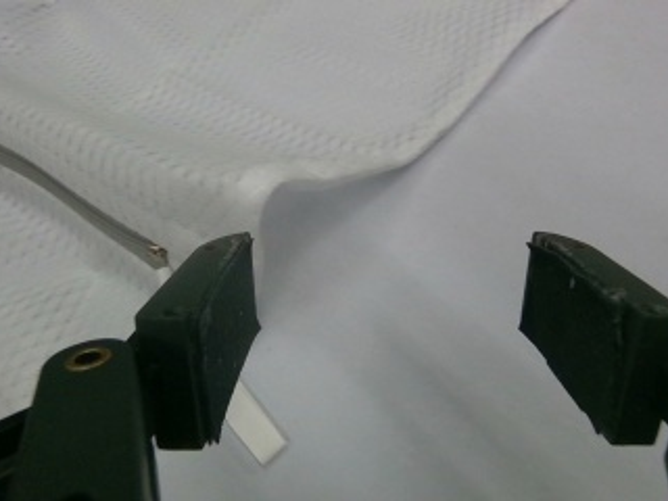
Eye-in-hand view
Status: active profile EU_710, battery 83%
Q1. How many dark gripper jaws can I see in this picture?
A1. There are two dark gripper jaws.

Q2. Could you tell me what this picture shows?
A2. It shows white, textured fabric with a grey zipper-like strip lying on a pale, smooth surface, with dark gripper jaws at the left and right.

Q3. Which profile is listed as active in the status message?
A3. EU_710

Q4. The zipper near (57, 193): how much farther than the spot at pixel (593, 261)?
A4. 12.7 centimetres

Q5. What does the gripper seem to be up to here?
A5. It seems to be handling or getting ready to grasp a piece of white textured fabric.

